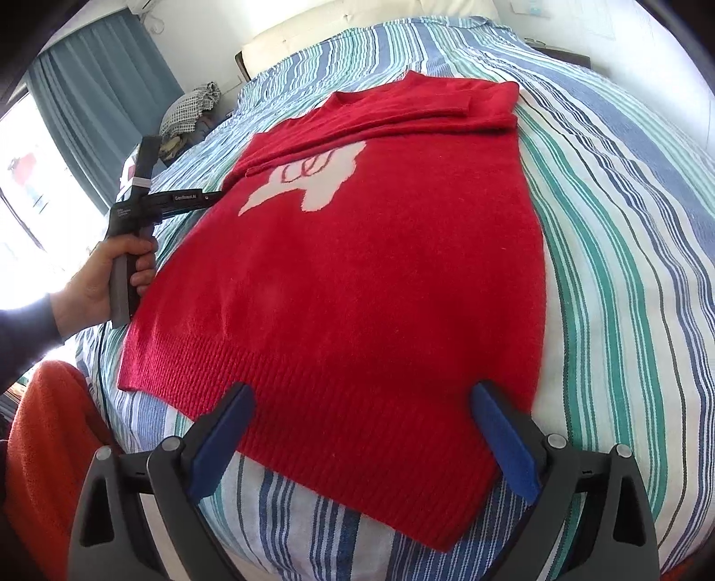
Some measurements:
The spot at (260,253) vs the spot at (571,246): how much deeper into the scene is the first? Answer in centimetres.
5.7

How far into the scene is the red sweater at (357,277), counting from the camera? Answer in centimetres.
12.3

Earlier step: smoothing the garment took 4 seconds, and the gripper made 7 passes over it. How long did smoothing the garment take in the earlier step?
4 seconds

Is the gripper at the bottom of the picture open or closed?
The gripper is open, with its two jaws spread apart.

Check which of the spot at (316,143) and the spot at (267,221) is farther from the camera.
spot at (316,143)

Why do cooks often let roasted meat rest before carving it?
Resting helps the meat hold on to more of its juices when it is cut.

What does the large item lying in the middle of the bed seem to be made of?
It seems to be made of soft knitted fabric.

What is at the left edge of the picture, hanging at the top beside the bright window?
A grey-blue curtain

